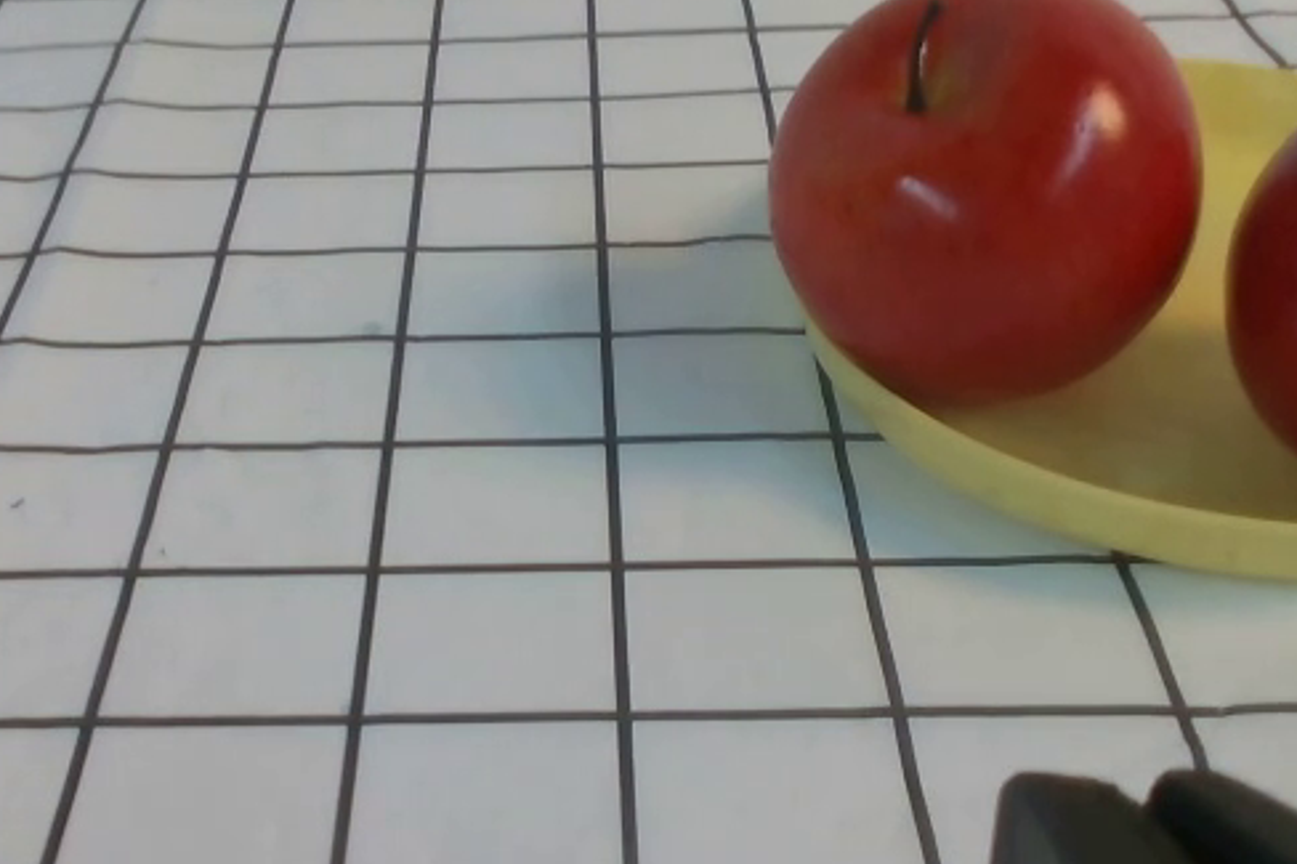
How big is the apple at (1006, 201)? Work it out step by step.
Real size ≈ 8.1 cm
Opposite edges: (839, 34), (1136, 331)
Apparent size = √((1136 − 839)² + (331 − 34)²) = 420 px
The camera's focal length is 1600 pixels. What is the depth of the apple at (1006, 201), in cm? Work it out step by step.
Distance = focal length × real size / apparent size = 1600 × 8.1 / 420 = 30.9 cm
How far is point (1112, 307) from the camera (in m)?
0.301
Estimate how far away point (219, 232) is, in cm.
42.0
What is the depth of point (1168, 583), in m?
0.300
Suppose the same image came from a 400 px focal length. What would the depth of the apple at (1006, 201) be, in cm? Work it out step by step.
Distance = focal length × real size / apparent size = 400 × 8.1 / 420 = 7.7 cm
